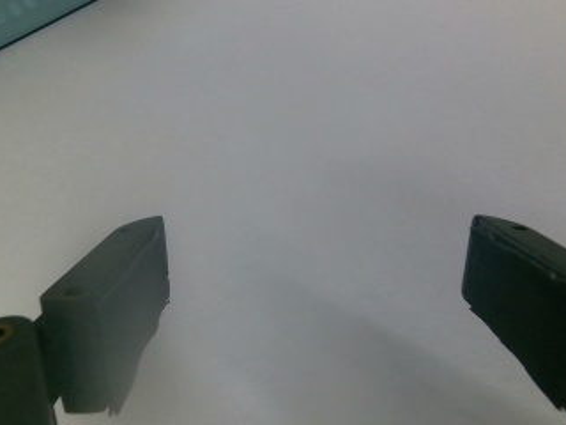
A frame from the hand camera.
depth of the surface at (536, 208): 16 cm.
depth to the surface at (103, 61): 29 cm.
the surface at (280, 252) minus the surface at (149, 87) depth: -9 cm.
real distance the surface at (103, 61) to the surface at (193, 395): 26 cm.
